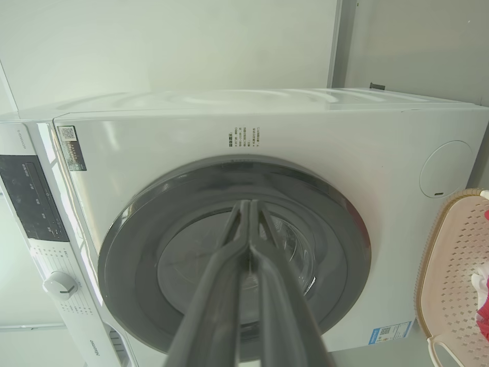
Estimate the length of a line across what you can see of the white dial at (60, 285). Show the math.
Real size ≈ 5.7 cm
Opposite edges: (49, 276), (71, 295)
Size in pixels = sqrt((71 - 49)^2 + (295 - 276)^2) = 29 px
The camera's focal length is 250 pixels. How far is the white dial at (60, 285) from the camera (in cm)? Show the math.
Distance = focal length * real size / size in pixels = 250 * 5.7 / 29 = 49.1 cm
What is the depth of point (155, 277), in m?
0.461
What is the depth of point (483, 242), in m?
0.419
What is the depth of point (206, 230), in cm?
44.7
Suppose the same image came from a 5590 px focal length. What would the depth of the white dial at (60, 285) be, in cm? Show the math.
Distance = focal length * real size / size in pixels = 5590 * 5.7 / 29 = 1098.7 cm
